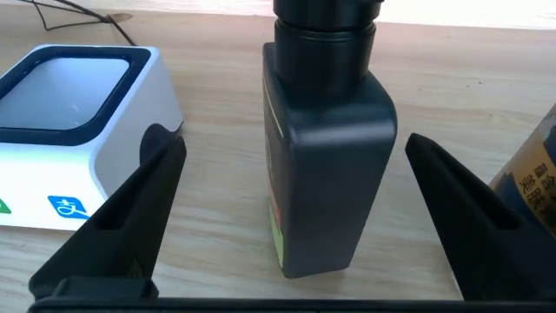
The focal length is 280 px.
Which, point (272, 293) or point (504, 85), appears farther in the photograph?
point (504, 85)

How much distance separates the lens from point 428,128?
232mm

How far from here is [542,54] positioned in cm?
31.4

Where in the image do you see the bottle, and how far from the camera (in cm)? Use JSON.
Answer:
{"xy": [330, 148], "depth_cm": 7.8}

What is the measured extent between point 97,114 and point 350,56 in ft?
0.45

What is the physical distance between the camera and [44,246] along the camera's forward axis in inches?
6.34

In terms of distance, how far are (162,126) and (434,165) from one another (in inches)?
6.60

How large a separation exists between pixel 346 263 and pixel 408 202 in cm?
6.8

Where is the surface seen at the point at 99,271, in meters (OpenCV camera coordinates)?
(-0.039, 0.025, 0.062)

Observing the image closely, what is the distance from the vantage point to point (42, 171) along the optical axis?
13.5 cm

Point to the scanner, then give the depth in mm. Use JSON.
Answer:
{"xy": [78, 148], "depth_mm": 134}

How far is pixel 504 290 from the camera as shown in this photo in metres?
0.07

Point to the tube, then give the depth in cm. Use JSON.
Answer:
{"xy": [534, 183], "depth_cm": 10.1}

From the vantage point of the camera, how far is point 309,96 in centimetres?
8.2

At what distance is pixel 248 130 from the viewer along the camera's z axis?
232 millimetres

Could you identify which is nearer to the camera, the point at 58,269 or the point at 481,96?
the point at 58,269

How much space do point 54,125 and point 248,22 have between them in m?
0.32

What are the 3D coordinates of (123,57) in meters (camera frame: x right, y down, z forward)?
(-0.101, -0.066, 0.188)

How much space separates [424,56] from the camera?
319 mm

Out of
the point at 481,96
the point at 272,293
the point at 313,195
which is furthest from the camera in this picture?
the point at 481,96
